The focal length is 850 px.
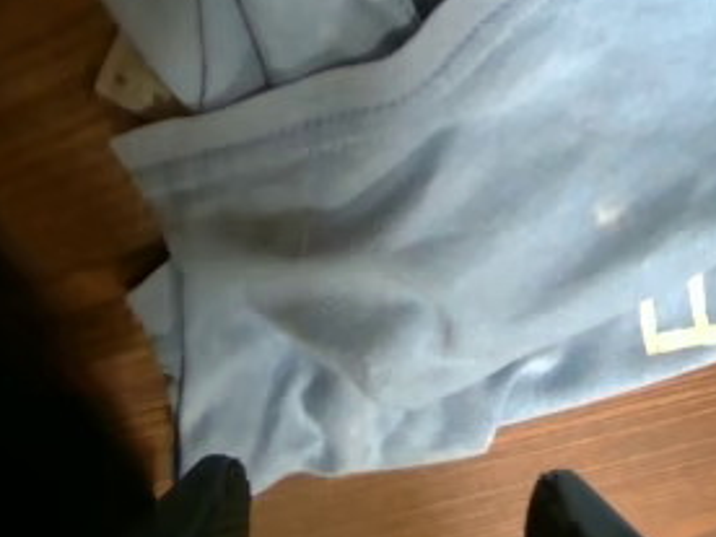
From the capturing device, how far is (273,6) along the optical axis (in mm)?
173

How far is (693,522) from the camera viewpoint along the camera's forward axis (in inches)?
11.74

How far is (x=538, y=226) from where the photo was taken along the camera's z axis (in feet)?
0.64

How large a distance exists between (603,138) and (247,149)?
0.08 metres

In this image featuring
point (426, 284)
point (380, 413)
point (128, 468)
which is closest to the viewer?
point (426, 284)

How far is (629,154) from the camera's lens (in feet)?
0.61

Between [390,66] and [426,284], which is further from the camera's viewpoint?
[426,284]

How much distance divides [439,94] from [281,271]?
5.6 cm

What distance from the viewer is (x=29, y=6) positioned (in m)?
0.18

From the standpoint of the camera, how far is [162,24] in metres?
0.18

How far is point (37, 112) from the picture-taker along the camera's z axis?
0.19 meters

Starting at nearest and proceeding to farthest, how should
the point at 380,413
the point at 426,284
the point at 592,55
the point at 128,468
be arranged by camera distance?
the point at 592,55, the point at 426,284, the point at 380,413, the point at 128,468

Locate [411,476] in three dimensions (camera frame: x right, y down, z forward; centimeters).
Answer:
(1.7, 6.5, 27.2)

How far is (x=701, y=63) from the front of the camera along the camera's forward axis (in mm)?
176

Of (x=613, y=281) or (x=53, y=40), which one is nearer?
(x=53, y=40)

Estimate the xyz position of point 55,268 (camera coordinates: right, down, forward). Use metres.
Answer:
(-0.076, 0.000, 0.216)

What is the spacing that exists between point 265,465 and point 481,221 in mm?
99

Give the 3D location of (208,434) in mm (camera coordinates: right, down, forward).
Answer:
(-41, 46, 241)

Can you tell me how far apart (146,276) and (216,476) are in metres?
0.14

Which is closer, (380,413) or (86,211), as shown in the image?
(86,211)

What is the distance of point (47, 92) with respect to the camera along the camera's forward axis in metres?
0.19

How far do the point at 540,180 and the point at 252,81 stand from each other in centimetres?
6.8
